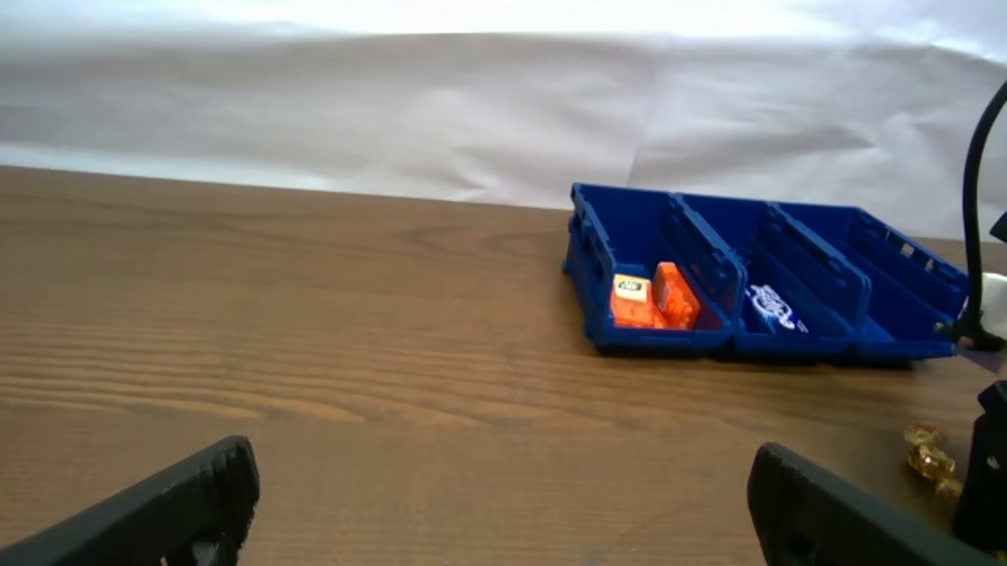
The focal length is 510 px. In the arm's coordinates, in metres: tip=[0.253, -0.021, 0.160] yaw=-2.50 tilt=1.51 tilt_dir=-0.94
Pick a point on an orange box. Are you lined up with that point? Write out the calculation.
Orange box: at (677, 301)
Where the gripper would land if lowered vertically: below the picture
Offset right in the picture ≈ 0.139 m
Offset up in the picture ≈ 0.275 m
Picture right, in the arm's axes = (cos(yaw), sin(yaw)) = (cos(-2.50), sin(-2.50)) = (-0.801, -0.598)
Picture up, in the arm's axes = (-sin(yaw), cos(yaw)) = (0.598, -0.801)
Move = offset right * picture right + offset up * picture up = 0.139 * (-0.801, -0.598) + 0.275 * (0.598, -0.801) = (0.053, -0.303) m
Target = tip + move = (0.253, -0.021) + (0.053, -0.303) = (0.306, -0.324) m
Length of the move = sqrt(0.053^2 + (-0.303)^2) = 0.308 m
Lined up (within 0.02 m)? 0.308 >= 0.02, so no
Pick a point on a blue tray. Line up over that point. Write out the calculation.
Blue tray: at (715, 241)
Where the gripper would land if lowered vertically: below the picture
Offset right in the picture ≈ 0.165 m
Offset up in the picture ≈ 0.306 m
Picture right, in the arm's axes = (cos(yaw), sin(yaw)) = (cos(-2.50), sin(-2.50)) = (-0.801, -0.598)
Picture up, in the arm's axes = (-sin(yaw), cos(yaw)) = (0.598, -0.801)
Move = offset right * picture right + offset up * picture up = 0.165 * (-0.801, -0.598) + 0.306 * (0.598, -0.801) = (0.051, -0.344) m
Target = tip + move = (0.253, -0.021) + (0.051, -0.344) = (0.304, -0.365) m
Length of the move = sqrt(0.051^2 + (-0.344)^2) = 0.348 m
Lined up to begin with (within 0.02 m)? 0.348 >= 0.02, so no
